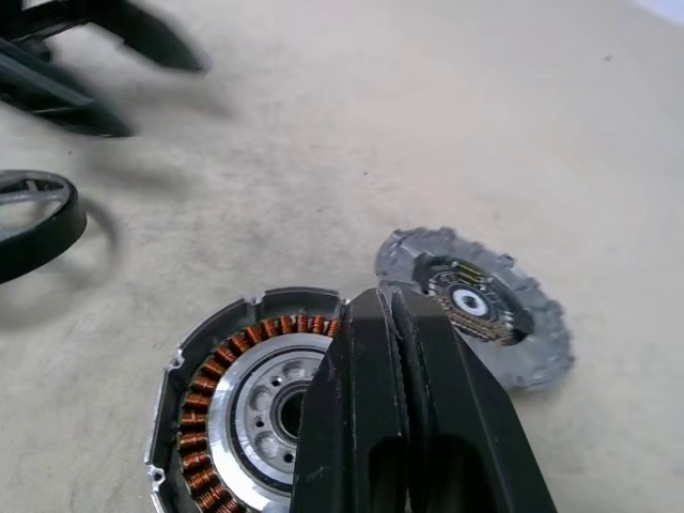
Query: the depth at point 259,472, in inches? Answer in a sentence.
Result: From where the picture was taken, point 259,472 is about 5 inches away.
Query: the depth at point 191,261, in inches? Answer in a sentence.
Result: From where the picture was taken, point 191,261 is about 8 inches away.
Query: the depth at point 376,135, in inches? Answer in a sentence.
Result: From where the picture was taken, point 376,135 is about 11 inches away.
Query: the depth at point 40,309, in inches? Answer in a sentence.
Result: From where the picture was taken, point 40,309 is about 7 inches away.
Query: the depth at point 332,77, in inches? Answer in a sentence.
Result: From where the picture was taken, point 332,77 is about 12 inches away.
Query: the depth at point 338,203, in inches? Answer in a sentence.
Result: From where the picture was taken, point 338,203 is about 9 inches away.
